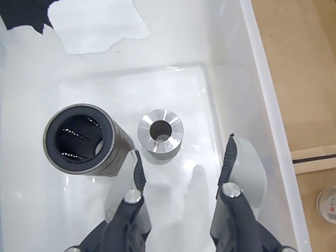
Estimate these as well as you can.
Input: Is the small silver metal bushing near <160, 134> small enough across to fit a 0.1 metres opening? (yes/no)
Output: Yes.
